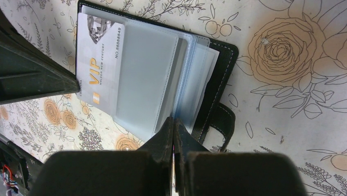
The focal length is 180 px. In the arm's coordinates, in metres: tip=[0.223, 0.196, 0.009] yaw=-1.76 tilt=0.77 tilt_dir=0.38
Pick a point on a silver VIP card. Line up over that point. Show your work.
Silver VIP card: pixel (95, 61)
Where the gripper would land: (178, 118)
Gap right in the image ≈ -0.078 m
Gap up in the image ≈ 0.049 m
Image right, in the arm's axes = (cos(yaw), sin(yaw)) = (cos(-1.76), sin(-1.76)) = (-0.188, -0.982)
Image up, in the arm's axes = (-sin(yaw), cos(yaw)) = (0.982, -0.188)
Move = gap right * image right + gap up * image up = -0.078 * (-0.188, -0.982) + 0.049 * (0.982, -0.188) = (0.063, 0.067) m
New position = tip + move = (0.223, 0.196) + (0.063, 0.067) = (0.286, 0.263) m
Distance to move = sqrt(0.063^2 + 0.067^2) = 0.092 m
Lined up to begin with (within 0.02 m)? 0.092 >= 0.02, so no
